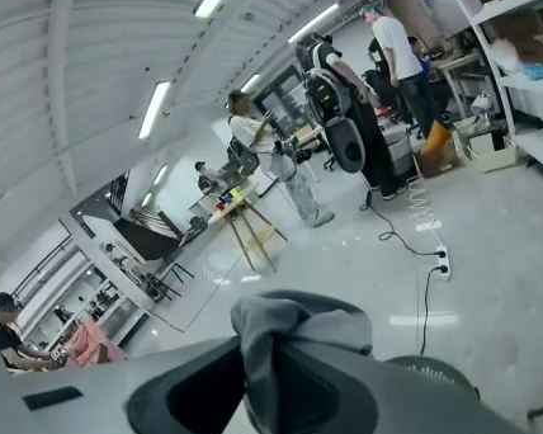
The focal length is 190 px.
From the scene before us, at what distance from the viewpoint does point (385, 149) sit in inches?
55.73

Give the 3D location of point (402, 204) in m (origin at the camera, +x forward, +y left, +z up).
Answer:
(1.379, -1.036, 0.119)

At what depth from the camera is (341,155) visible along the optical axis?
4.831 feet

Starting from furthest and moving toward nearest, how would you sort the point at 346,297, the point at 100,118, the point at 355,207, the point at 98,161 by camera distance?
the point at 98,161
the point at 100,118
the point at 355,207
the point at 346,297

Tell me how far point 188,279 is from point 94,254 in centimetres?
174.8

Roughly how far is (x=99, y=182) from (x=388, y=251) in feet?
15.521

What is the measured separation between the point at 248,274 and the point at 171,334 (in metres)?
1.173

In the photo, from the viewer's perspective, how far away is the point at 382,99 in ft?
11.905

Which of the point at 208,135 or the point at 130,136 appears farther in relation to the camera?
the point at 208,135

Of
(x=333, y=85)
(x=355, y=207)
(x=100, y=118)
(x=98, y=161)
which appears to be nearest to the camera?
(x=333, y=85)

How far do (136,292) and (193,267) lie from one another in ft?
3.958

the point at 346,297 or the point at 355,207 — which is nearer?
the point at 346,297

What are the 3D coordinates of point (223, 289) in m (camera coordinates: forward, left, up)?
(1.984, 0.529, -0.809)

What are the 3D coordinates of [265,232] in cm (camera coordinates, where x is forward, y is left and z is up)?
(183.7, 5.4, -15.1)

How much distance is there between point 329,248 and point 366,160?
786 millimetres

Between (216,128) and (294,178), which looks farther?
(216,128)

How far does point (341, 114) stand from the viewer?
1.327 meters

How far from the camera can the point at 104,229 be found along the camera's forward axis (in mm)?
4407

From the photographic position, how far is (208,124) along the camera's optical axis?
4464 millimetres

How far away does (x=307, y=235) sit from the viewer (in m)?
1.918

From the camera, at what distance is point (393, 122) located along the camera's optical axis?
366.2cm

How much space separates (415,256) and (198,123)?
5018mm

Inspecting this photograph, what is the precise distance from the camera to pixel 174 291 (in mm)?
2861
